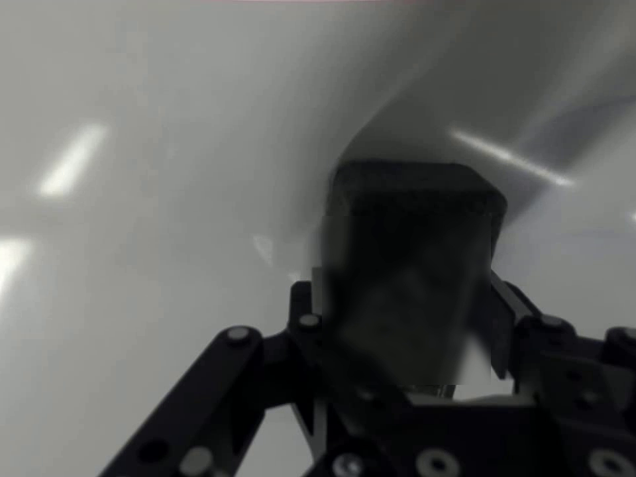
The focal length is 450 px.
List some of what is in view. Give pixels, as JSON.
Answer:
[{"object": "whiteboard eraser", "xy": [417, 183]}]

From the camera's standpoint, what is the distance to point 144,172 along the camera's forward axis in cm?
17.5

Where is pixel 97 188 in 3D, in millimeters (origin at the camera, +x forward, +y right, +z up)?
(176, -86, 20)

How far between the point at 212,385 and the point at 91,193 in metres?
0.114

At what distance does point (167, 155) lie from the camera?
17.2 cm

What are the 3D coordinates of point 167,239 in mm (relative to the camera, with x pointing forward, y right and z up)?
(187, -62, 0)

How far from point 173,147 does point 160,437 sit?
0.377 feet

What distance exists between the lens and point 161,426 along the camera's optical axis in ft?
0.289

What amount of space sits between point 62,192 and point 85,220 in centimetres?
1.4

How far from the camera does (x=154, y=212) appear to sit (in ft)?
0.598

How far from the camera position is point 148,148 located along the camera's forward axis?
17.1 centimetres

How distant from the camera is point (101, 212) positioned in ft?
0.592

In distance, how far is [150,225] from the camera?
18.4cm

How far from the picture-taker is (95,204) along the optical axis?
0.179m
